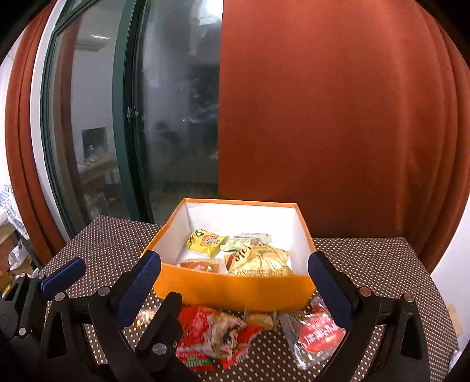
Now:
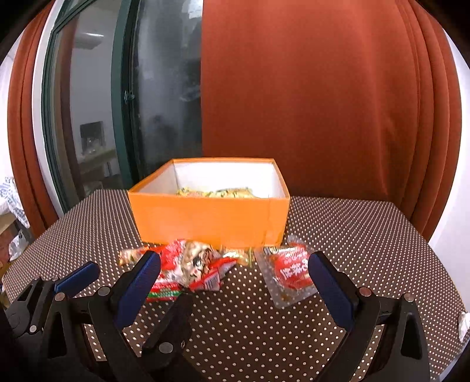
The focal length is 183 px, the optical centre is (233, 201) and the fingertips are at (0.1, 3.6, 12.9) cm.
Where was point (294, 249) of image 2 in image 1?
[318, 314]
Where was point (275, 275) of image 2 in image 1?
[299, 340]
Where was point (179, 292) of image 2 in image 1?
[207, 361]
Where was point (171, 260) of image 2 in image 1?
[198, 336]
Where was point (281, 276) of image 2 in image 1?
[304, 341]
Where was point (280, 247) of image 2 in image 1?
[304, 313]
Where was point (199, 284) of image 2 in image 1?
[231, 361]
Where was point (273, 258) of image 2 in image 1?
[298, 325]
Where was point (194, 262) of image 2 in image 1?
[224, 340]
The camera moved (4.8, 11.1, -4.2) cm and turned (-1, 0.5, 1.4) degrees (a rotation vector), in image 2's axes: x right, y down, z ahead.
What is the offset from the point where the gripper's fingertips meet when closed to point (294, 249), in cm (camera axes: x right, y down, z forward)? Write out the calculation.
Same point in image 1: (318, 314)
Lens distortion: too large to triangulate
Depth ≈ 29.5 cm
Right of the camera ≈ 10.6 cm
Down from the camera ≈ 8.3 cm
Offset = (right, down, depth) - fingertips = (10.6, 8.3, 29.5) - (0.1, 3.6, 12.9) = (10.5, 4.7, 16.6) cm
Between the fingers? no
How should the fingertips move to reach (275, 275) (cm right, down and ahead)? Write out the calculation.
Same point in image 1: (299, 340)
Lens distortion: too large to triangulate
Depth ≈ 27.4 cm
Right of the camera ≈ 6.9 cm
Down from the camera ≈ 12.1 cm
Offset = (right, down, depth) - fingertips = (6.9, 12.1, 27.4) - (0.1, 3.6, 12.9) = (6.8, 8.5, 14.5) cm
Between the fingers? no
